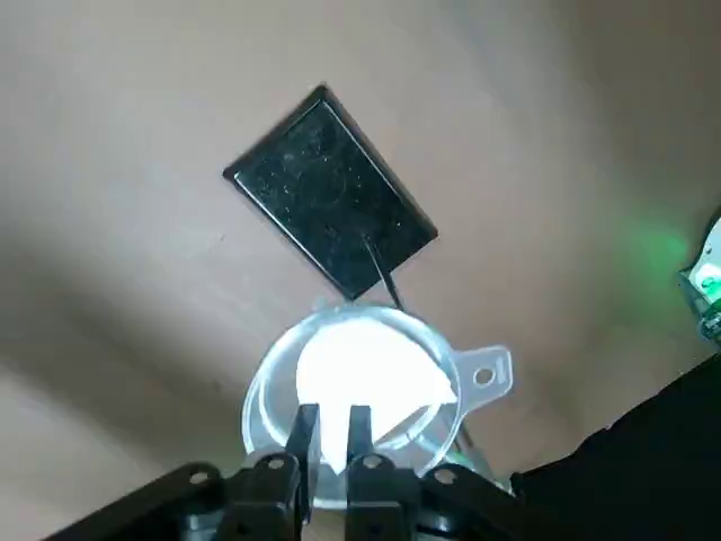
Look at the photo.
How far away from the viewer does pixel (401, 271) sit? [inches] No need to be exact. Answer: 21 inches
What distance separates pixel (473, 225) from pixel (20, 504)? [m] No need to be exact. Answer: 0.69 meters
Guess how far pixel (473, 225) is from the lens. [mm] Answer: 519 millimeters
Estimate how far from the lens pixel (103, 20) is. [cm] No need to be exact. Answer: 37 centimeters
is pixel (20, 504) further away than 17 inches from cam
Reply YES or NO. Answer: YES
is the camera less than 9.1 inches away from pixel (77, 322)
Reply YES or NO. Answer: NO
